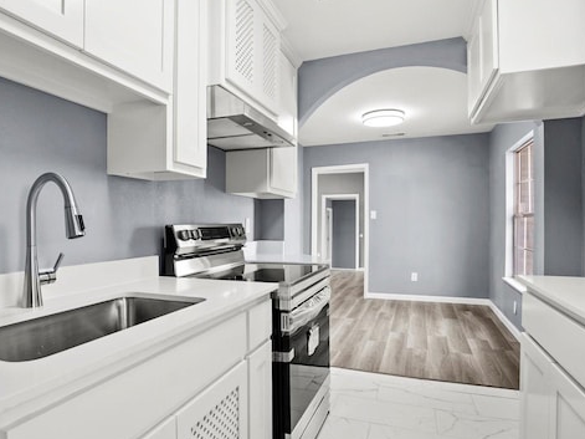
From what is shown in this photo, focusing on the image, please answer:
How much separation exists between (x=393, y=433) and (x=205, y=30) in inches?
90.0

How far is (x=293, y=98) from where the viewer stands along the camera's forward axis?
308cm

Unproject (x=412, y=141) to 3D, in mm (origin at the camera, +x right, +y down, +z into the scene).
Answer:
(1757, -1157, 6062)

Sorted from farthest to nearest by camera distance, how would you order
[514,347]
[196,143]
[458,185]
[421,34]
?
1. [458,185]
2. [514,347]
3. [421,34]
4. [196,143]

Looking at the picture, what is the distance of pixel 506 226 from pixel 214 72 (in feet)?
13.3

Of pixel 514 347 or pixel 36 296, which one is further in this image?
pixel 514 347

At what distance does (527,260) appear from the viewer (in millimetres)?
4149

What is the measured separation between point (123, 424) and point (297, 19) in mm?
2492

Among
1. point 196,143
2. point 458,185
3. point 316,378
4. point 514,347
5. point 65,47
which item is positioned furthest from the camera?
point 458,185

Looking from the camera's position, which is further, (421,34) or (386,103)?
(386,103)

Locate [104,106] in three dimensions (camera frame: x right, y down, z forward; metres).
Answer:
(-0.77, -0.47, 1.60)

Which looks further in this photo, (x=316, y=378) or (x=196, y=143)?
(x=316, y=378)

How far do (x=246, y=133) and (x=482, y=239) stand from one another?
458 centimetres

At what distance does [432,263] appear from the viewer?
5978 millimetres

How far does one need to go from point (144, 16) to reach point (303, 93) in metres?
1.98

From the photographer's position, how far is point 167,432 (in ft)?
3.28

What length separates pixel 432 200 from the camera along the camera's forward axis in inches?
236

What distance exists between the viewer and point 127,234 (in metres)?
1.78

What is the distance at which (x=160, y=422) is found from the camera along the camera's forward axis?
38.9 inches

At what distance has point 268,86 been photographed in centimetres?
244

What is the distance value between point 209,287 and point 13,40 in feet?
3.39

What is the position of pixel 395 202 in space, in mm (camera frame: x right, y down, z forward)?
(1521, -264, 6142)

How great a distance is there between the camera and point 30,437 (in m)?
0.64
